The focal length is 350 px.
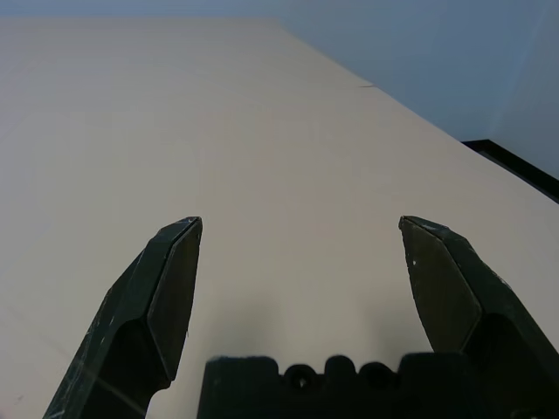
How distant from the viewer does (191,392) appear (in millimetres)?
136

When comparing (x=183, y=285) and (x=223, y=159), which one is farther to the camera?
(x=223, y=159)

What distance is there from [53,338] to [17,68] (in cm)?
46.3

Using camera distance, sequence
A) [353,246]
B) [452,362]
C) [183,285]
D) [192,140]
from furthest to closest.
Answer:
[192,140] > [353,246] > [183,285] > [452,362]

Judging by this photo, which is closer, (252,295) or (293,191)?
(252,295)

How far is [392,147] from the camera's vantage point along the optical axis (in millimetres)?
314

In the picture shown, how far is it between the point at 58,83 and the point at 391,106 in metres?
0.406

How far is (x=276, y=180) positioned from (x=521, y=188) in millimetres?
190

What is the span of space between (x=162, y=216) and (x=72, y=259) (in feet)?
0.185

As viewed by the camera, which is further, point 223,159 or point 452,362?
point 223,159

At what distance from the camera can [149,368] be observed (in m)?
0.082

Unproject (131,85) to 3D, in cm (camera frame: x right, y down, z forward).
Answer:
(-17.8, -15.4, 42.4)

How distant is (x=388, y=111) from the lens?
1.267 feet

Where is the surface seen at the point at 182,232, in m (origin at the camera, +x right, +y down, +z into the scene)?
(-0.027, 0.007, 0.101)

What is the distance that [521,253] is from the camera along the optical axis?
8.11 inches

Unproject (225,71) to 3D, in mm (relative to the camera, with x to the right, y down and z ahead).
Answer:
(-69, -196, 485)

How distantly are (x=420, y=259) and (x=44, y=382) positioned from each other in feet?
0.495

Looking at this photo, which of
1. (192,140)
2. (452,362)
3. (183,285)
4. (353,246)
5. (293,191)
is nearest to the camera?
(452,362)

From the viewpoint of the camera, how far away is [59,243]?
0.200 meters

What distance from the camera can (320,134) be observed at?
0.329 m

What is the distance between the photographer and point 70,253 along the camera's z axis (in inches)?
7.62

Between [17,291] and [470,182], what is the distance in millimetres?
306

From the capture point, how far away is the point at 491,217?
0.233m
